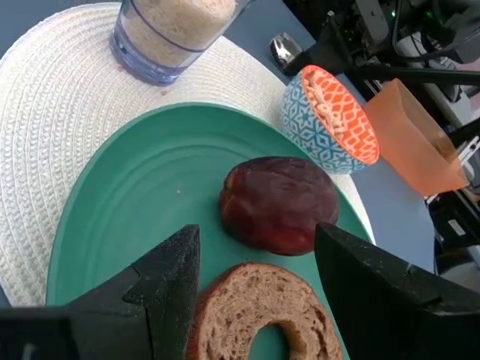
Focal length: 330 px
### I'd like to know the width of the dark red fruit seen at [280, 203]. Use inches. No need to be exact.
3 inches

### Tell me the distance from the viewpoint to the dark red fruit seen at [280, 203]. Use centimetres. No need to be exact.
20 centimetres

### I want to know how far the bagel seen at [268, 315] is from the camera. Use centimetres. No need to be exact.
19 centimetres

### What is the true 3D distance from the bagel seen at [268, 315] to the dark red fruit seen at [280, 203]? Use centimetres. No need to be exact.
7 centimetres

